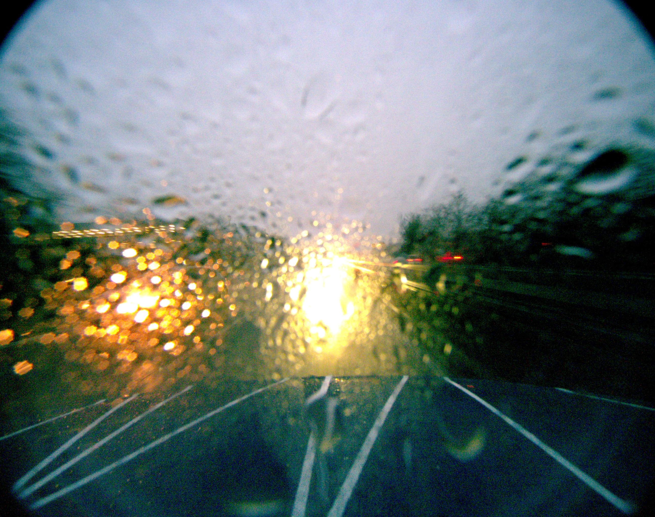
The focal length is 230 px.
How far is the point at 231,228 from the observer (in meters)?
44.6

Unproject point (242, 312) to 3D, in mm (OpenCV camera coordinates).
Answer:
(-2829, 1683, 7569)

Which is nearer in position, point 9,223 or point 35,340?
point 35,340

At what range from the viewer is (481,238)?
32.9m

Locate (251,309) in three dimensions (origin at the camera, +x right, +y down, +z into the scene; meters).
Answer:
(-2.65, 1.67, 7.89)

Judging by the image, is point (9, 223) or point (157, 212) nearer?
point (9, 223)

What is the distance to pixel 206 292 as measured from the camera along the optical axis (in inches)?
284

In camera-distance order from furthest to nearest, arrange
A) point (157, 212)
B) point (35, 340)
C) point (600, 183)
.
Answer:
point (157, 212) > point (600, 183) > point (35, 340)

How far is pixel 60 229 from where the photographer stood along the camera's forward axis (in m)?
15.7

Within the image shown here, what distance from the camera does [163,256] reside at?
30.7 meters

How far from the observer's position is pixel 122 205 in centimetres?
2160

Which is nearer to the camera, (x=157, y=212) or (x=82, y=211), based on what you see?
(x=82, y=211)

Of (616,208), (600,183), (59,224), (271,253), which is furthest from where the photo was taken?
(271,253)

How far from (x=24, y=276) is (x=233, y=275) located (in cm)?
1520

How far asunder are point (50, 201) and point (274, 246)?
201ft

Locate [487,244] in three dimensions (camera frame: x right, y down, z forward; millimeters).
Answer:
(20968, -2201, 30443)

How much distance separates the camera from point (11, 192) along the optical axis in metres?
12.1

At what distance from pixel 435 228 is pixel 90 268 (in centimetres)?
5023

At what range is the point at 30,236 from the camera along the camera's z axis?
13662 millimetres

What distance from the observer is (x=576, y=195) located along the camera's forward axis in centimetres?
1815

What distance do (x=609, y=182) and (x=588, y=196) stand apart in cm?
131

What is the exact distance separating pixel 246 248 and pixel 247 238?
15.2 feet

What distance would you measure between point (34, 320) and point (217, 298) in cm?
564
